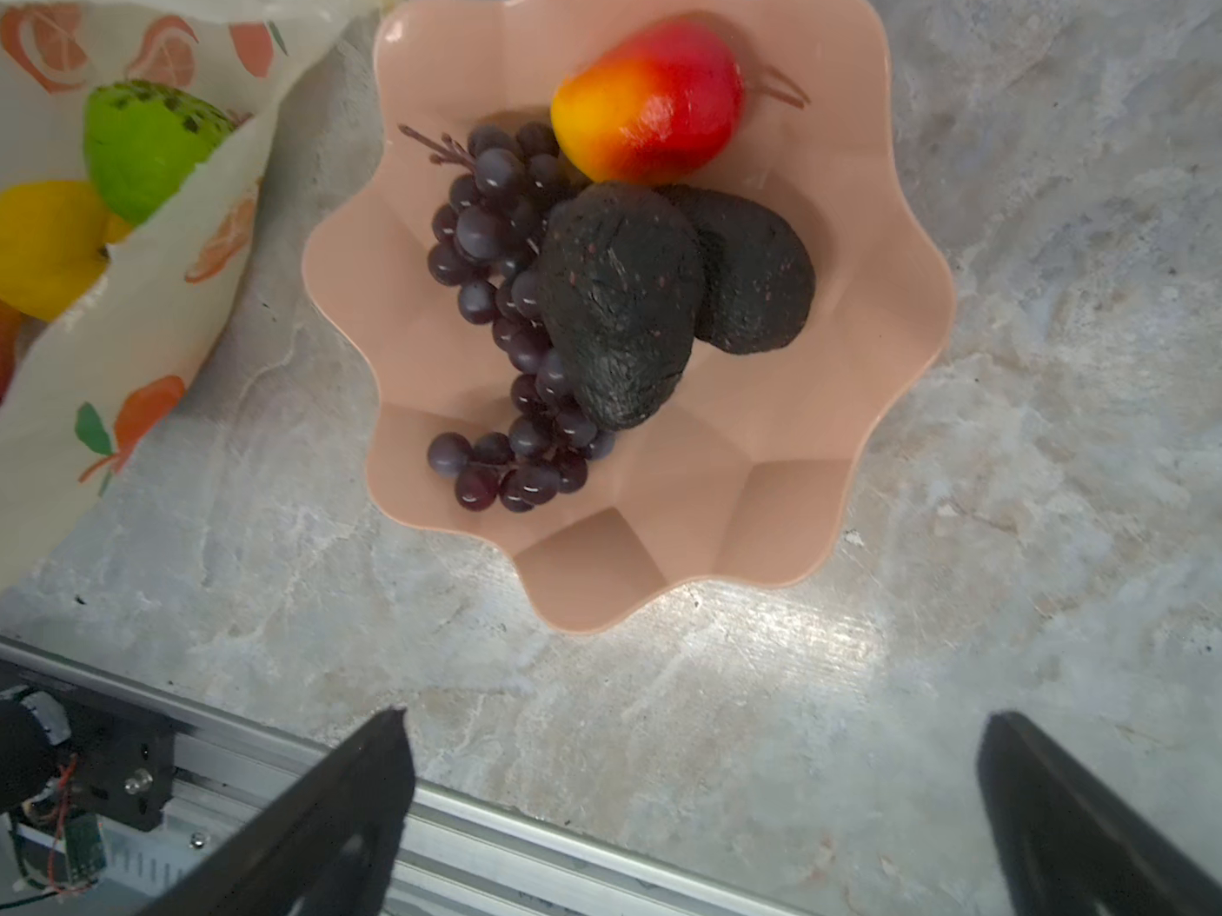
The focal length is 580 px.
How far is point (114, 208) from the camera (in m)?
0.28
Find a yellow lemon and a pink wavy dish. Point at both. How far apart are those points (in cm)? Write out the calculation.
Yellow lemon: at (43, 261), depth ≈ 28.7 cm
Pink wavy dish: at (716, 495), depth ≈ 25.4 cm
Gap in the image plane ≈ 34.5 cm
Depth gap = 28.7 - 25.4 = 3.3 cm
Distance = √(gap in the image plane² + depth gap²) = √(34.5² + 3.3²) = 34.7 cm
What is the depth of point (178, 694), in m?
0.37
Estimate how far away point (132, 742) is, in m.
0.37
